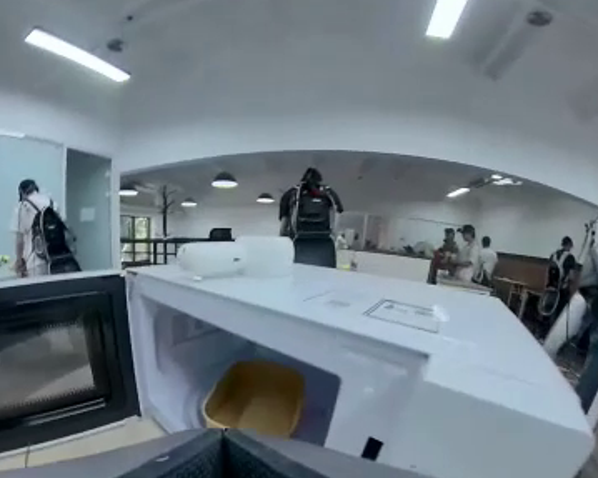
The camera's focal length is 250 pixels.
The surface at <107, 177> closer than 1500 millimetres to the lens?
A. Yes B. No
B

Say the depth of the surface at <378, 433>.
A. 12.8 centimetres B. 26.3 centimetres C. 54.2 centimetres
A

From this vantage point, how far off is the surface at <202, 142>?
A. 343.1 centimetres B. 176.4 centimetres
A

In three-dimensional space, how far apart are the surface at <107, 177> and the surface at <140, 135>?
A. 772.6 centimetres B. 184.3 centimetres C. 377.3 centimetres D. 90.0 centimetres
D

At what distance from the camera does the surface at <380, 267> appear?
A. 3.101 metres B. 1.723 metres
A

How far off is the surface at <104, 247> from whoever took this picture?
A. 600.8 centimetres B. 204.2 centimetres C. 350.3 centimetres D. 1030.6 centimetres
C

